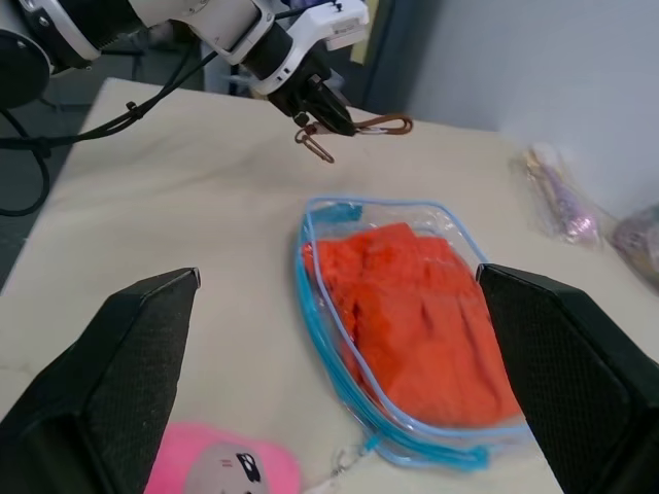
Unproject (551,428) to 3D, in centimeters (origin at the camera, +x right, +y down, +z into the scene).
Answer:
(4.1, 3.3, 7.2)

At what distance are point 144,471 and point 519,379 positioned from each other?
73mm

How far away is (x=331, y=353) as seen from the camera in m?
0.284

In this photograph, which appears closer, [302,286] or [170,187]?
[302,286]

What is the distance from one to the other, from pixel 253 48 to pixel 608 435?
370 mm

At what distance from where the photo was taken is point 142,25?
0.316 m

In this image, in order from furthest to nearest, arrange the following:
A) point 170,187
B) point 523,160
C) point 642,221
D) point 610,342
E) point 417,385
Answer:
point 523,160 → point 642,221 → point 170,187 → point 417,385 → point 610,342

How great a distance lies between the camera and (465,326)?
1.103 feet

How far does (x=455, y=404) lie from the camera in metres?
0.280

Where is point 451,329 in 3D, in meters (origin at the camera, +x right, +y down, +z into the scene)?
(0.104, 0.068, 0.328)

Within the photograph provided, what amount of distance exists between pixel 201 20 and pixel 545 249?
1.618 feet

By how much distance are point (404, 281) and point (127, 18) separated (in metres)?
0.307

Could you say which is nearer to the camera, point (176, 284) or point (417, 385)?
point (176, 284)

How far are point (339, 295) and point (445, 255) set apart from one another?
0.137m

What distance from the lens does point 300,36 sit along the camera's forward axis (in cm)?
36.3

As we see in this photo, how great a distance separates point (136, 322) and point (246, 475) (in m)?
0.151

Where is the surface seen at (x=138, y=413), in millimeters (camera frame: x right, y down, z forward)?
(-30, 28, 67)

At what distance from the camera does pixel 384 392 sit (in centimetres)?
26.8

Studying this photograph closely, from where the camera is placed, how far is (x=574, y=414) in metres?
0.066

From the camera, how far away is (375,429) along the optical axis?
10.49 inches

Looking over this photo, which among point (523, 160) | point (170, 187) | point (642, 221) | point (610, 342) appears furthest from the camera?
point (523, 160)

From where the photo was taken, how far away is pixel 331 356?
0.283 meters

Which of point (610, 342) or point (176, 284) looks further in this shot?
point (176, 284)
